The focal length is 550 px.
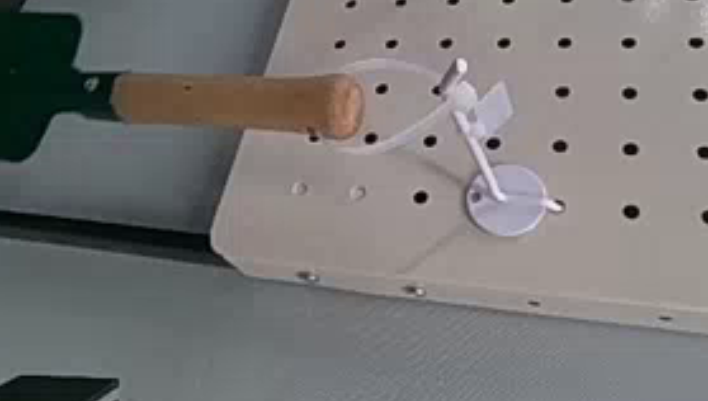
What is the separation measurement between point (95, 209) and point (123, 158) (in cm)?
3.5

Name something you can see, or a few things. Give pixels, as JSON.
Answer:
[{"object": "dark green trowel blade", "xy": [1, 85]}]

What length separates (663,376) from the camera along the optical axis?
213 millimetres

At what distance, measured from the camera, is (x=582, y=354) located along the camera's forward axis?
0.23 metres

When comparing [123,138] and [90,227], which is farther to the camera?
[123,138]

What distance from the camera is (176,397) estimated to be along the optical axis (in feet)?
0.88

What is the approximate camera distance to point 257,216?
26.2 centimetres

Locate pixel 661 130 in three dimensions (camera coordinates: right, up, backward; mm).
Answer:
(131, 30, -225)

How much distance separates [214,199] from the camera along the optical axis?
0.31 meters

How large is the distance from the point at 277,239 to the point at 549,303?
4.75 inches

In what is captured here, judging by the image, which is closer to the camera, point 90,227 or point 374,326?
point 374,326

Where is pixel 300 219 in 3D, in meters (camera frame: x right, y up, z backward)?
(-0.024, -0.008, -0.254)

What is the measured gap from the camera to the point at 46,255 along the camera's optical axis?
0.32 metres

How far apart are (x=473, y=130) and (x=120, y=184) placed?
9.37 inches

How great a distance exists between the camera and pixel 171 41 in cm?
37.7

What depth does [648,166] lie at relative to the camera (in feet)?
0.72

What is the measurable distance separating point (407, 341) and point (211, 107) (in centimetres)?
13.5

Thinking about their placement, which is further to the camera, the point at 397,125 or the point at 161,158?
the point at 161,158
